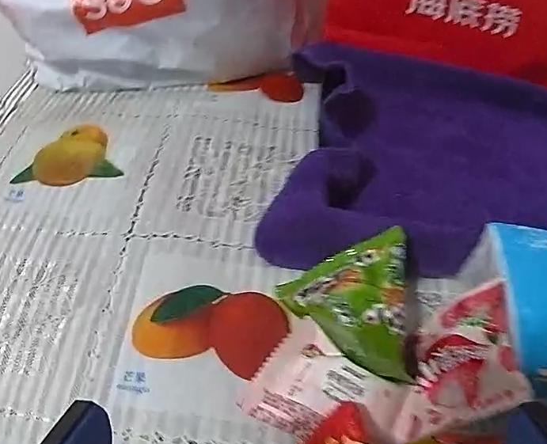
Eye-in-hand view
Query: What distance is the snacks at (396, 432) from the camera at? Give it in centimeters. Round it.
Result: 20 cm
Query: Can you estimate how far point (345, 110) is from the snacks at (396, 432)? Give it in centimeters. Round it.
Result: 23 cm
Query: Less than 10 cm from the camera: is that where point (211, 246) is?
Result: No
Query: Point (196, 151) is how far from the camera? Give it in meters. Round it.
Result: 0.34 m
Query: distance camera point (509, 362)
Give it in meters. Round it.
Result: 0.18 m
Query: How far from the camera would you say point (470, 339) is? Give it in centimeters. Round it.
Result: 20 cm
